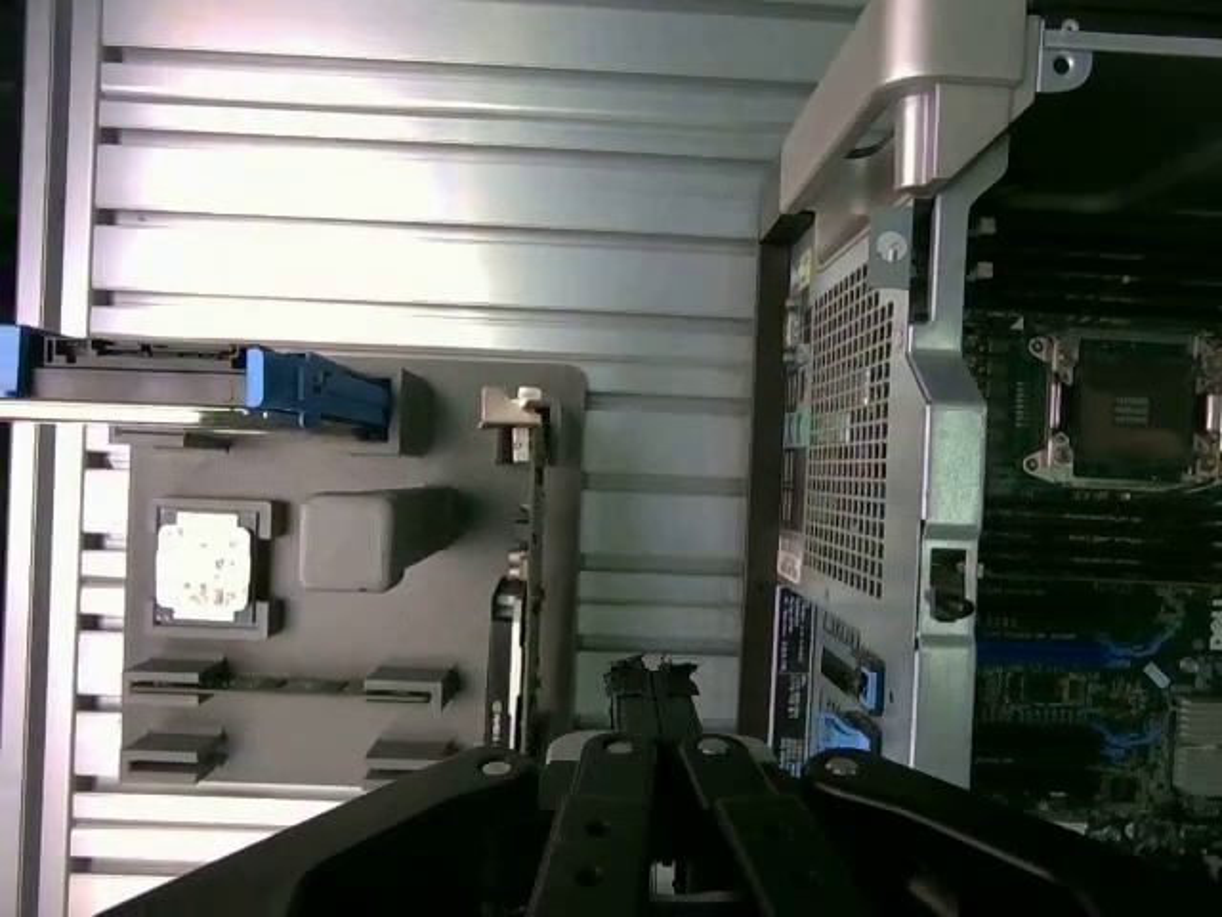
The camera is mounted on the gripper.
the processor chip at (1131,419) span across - 6.3cm.
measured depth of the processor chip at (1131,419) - 35.4cm.
